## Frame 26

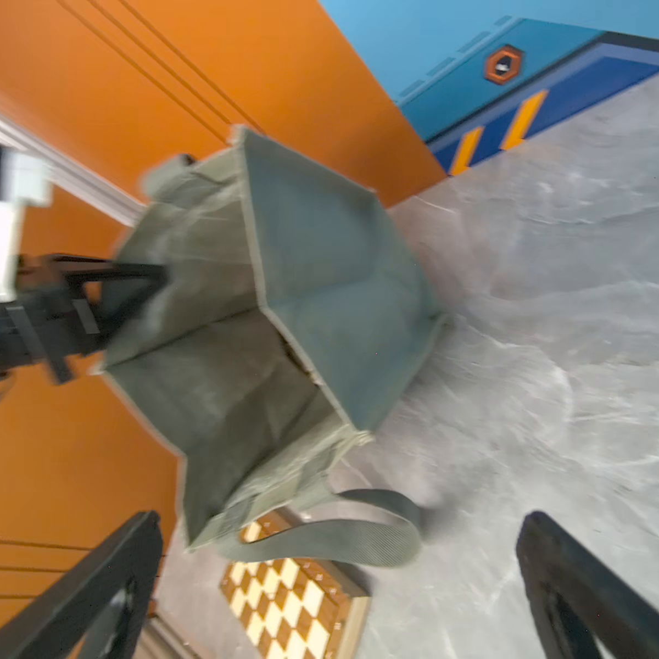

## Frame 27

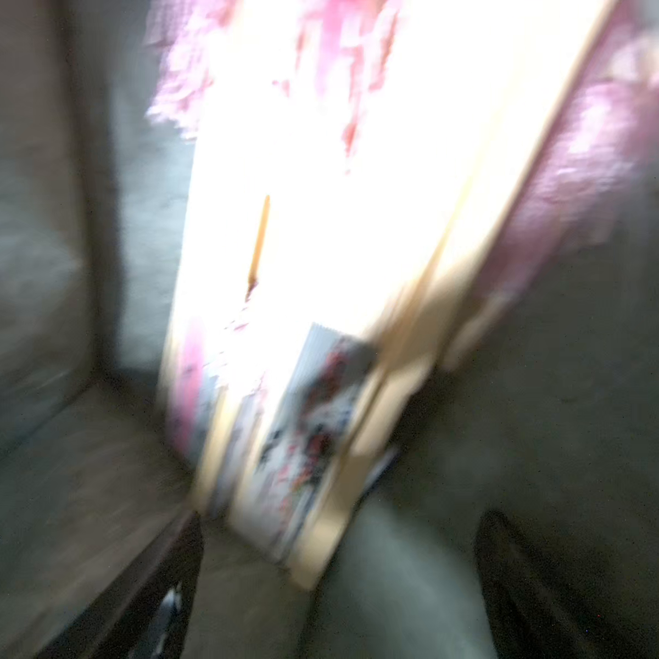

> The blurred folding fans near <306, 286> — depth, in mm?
102
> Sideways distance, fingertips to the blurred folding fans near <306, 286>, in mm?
10 left
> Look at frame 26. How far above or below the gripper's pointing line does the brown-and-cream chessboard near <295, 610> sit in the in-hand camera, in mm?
395 down
